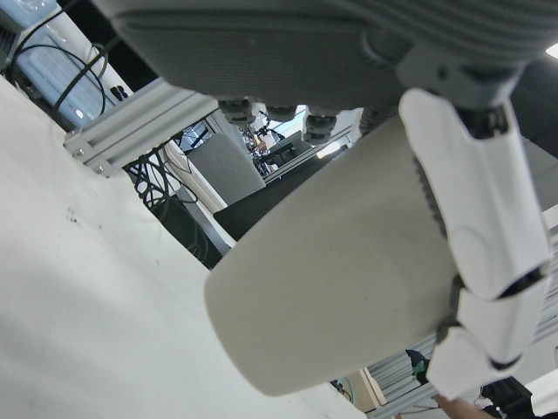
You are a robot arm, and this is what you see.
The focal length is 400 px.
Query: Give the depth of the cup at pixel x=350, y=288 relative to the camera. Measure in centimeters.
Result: I'd estimate 11.4 cm.
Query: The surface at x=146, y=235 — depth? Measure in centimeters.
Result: Around 56.3 cm.
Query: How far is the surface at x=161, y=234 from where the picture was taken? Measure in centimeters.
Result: Depth: 61.0 cm.
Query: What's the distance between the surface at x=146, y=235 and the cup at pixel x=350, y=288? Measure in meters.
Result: Looks like 0.494 m.
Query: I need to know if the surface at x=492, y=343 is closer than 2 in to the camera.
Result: No.
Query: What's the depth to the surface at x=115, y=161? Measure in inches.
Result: 20.3 in or so.
